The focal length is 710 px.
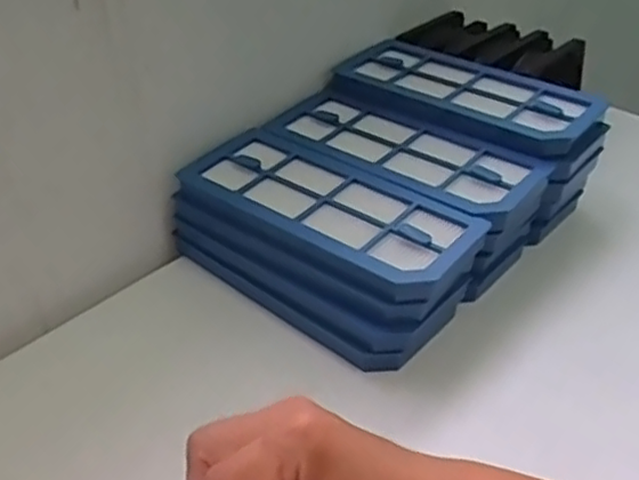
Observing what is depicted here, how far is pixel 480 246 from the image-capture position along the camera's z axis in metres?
0.478

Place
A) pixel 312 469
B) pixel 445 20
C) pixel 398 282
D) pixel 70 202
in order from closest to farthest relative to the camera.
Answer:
pixel 312 469 < pixel 398 282 < pixel 70 202 < pixel 445 20

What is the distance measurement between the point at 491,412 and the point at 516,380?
44mm

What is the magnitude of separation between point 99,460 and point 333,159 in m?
0.344

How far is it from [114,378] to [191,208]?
0.706 ft

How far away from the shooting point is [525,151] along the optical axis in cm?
51.9

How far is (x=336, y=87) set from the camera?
60.8cm

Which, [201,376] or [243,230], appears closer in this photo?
[243,230]

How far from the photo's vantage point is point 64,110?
0.431 meters

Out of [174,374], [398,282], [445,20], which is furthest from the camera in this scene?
[445,20]

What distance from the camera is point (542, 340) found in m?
0.713

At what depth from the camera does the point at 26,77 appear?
0.404m

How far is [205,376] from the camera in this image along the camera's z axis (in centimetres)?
65.6

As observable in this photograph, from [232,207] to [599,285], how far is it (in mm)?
384

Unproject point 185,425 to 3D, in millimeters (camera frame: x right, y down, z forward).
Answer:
(-125, 172, 651)

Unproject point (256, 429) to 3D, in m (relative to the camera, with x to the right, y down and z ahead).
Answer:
(-0.025, 0.076, 0.281)

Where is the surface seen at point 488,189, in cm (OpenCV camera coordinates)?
(11.9, -3.6, 49.9)

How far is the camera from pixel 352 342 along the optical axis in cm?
45.5

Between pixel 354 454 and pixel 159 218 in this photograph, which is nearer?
pixel 354 454

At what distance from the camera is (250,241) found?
485mm

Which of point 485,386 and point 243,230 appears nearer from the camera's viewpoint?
point 243,230

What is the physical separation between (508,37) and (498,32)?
12 millimetres

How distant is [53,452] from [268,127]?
0.342 meters
